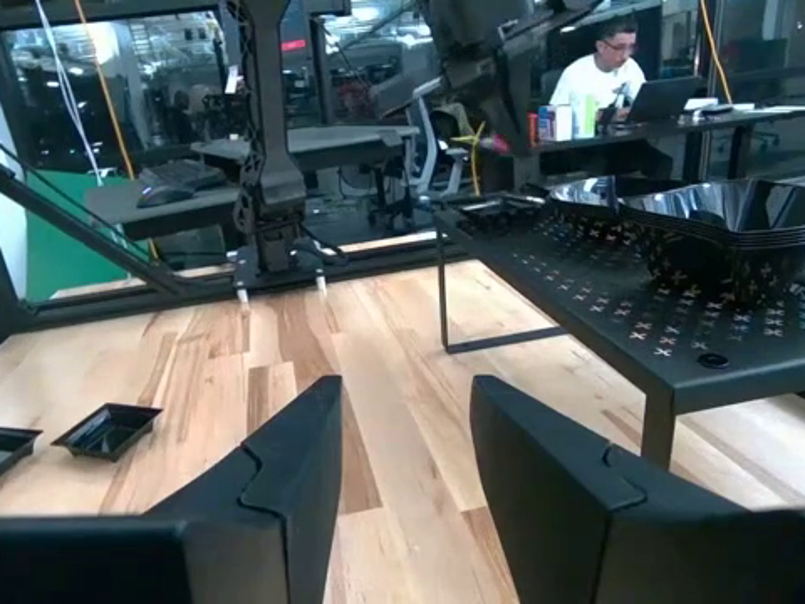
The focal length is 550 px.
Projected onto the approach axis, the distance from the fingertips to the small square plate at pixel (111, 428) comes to 29.1cm.
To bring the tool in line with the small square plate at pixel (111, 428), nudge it left.
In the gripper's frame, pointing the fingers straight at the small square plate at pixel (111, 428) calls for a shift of 22.5cm to the left and 19.7cm down.
